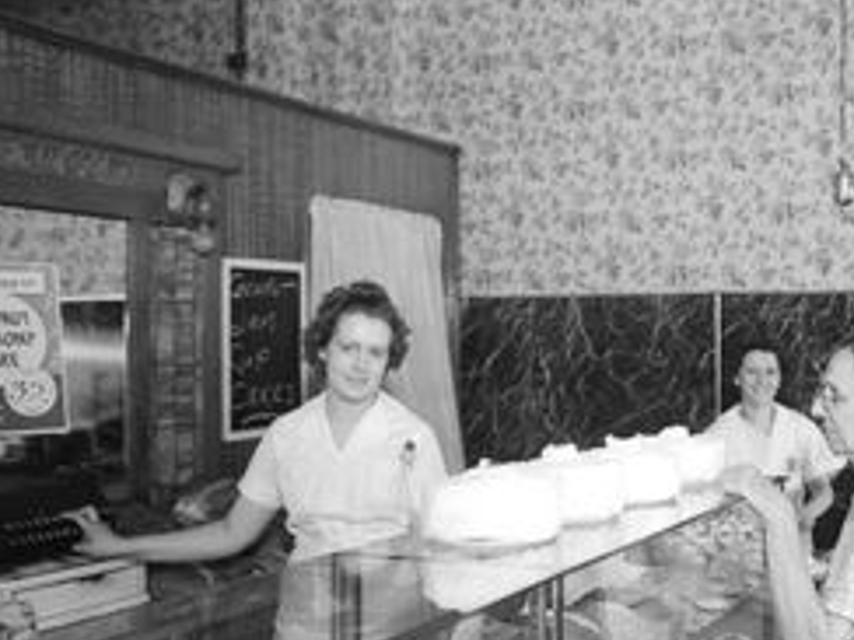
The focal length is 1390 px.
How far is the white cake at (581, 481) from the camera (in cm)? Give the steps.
Endpoints: (538, 467), (620, 467)
Physical size ≈ 15.4 cm
Apparent size = 620 - 538 = 82 px
Distance from the camera = focal length · physical size / apparent size = 1390 · 15.4 / 82 = 261.0 cm
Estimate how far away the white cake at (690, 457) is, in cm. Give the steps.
Endpoints: (653, 443), (724, 444)
Physical size ≈ 16.3 cm
Apparent size = √((724 - 653)² + (444 - 443)²) = 71 px
Distance from the camera = focal length · physical size / apparent size = 1390 · 16.3 / 71 = 319.1 cm
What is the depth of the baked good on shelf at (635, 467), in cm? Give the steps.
Endpoints: (602, 459), (676, 460)
Physical size ≈ 15.3 cm
Apparent size = √((676 - 602)² + (460 - 459)²) = 74 px
Distance from the camera = focal length · physical size / apparent size = 1390 · 15.3 / 74 = 287.4 cm
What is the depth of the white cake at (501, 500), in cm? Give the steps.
Endpoints: (426, 509), (560, 501)
Physical size ≈ 22.1 cm
Apparent size = √((560 - 426)² + (509 - 501)²) = 134 px
Distance from the camera = focal length · physical size / apparent size = 1390 · 22.1 / 134 = 229.2 cm
